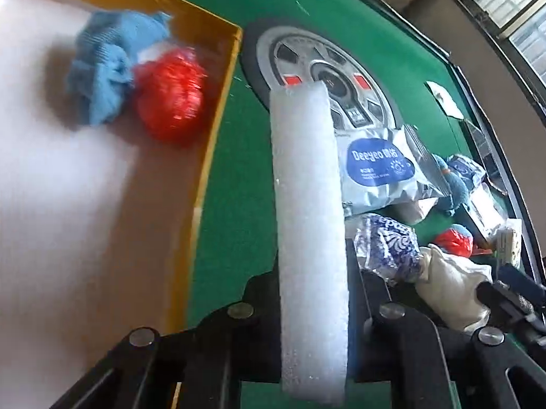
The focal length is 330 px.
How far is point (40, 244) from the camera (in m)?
0.112
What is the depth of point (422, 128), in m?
0.442
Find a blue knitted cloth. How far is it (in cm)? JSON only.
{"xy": [110, 44], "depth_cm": 15.4}
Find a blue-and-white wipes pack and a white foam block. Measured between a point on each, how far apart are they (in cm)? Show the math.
Blue-and-white wipes pack: at (387, 167), depth ~ 26.6 cm
White foam block: at (309, 198), depth ~ 6.5 cm
Gap across the image ~ 6.2 cm
Depth gap = 26.6 - 6.5 = 20.1 cm
Total distance = sqrt(gap across the image**2 + depth gap**2) = sqrt(6.2**2 + 20.1**2) = 21.0 cm
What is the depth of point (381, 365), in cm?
6.2
